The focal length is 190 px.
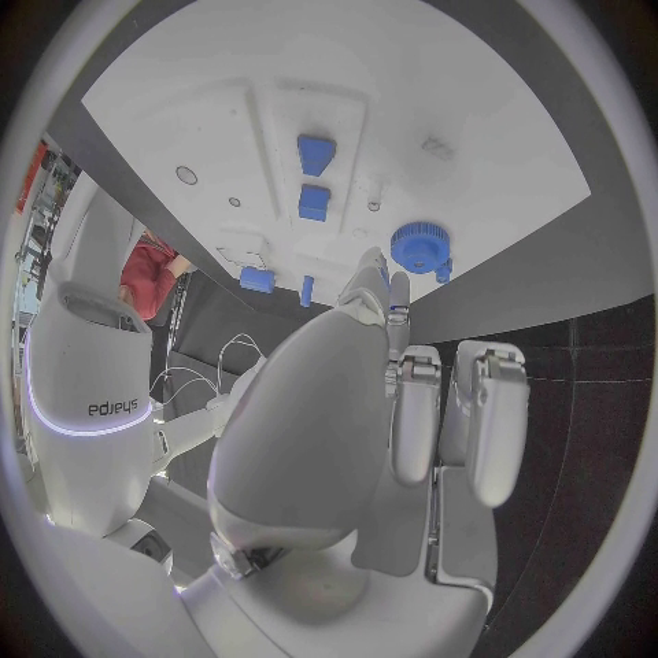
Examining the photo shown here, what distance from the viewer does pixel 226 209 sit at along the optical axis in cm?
16.1

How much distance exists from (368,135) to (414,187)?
49mm

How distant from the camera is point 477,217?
0.117 m

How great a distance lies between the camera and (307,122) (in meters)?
0.081

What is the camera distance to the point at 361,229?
178mm

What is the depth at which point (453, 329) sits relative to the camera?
0.395 meters

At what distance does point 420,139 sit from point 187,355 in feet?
5.380

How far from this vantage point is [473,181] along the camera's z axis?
0.303 ft

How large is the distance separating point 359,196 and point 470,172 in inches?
3.46

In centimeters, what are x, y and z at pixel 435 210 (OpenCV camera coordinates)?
(8.5, -8.0, 12.9)

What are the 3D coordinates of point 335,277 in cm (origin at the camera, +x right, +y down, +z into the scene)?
(0.2, -6.0, 26.2)

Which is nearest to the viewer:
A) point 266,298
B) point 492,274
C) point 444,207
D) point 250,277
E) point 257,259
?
point 444,207

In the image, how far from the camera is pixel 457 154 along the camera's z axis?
81mm

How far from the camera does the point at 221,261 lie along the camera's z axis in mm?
316

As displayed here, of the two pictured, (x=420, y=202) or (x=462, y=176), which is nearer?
(x=462, y=176)

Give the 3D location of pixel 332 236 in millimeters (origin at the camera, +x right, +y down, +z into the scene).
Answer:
(-1, -81, 190)

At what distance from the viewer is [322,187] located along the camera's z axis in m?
0.126

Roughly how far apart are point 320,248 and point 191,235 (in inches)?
8.67

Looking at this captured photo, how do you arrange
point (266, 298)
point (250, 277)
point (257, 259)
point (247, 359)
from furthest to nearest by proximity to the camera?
1. point (247, 359)
2. point (266, 298)
3. point (250, 277)
4. point (257, 259)

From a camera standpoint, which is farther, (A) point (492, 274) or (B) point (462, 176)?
(A) point (492, 274)

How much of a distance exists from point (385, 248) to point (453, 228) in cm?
7.8

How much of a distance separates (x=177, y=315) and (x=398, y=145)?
182.7 cm
